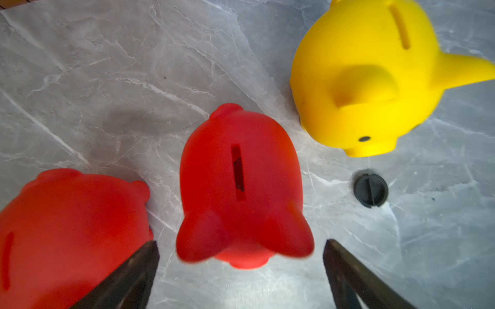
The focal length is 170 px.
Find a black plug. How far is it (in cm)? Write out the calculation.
Position in the image: (370, 190)
Edge pixels: (371, 173), (371, 207)
Size in pixels = 207 − 173 = 34 px
True size ≈ 3.6 cm
Distance from the camera = focal length × true size ÷ size in pixels = 170 × 3.6 ÷ 34 = 18.0 cm
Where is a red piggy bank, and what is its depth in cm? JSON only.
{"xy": [241, 187], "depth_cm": 10.5}
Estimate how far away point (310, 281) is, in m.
0.197
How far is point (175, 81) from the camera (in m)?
0.215
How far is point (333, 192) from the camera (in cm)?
20.1
